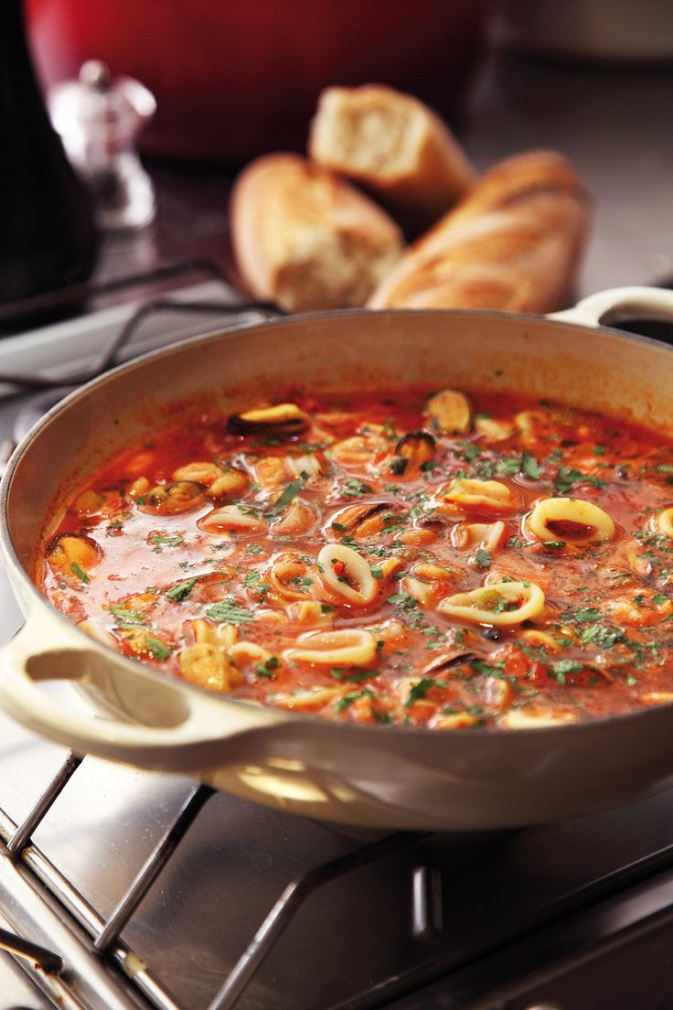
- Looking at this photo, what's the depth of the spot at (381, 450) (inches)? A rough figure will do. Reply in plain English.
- The distance from the camera to the spot at (381, 450) is 35 in.
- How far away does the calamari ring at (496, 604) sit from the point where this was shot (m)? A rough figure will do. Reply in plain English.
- Measured from the camera, the calamari ring at (496, 604) is 0.79 m away.
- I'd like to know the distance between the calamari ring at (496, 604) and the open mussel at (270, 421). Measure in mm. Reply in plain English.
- Measured point to point, the calamari ring at (496, 604) and the open mussel at (270, 421) are 177 mm apart.
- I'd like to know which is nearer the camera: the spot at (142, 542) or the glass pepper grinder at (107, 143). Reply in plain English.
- Looking at the spot at (142, 542) and the glass pepper grinder at (107, 143), the camera sits closer to the spot at (142, 542).
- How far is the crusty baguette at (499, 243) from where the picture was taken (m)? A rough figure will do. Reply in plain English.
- The crusty baguette at (499, 243) appears at a camera distance of 1.11 m.
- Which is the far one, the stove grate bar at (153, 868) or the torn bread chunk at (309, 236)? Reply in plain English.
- Of the two, the stove grate bar at (153, 868) and the torn bread chunk at (309, 236), the farther is the torn bread chunk.
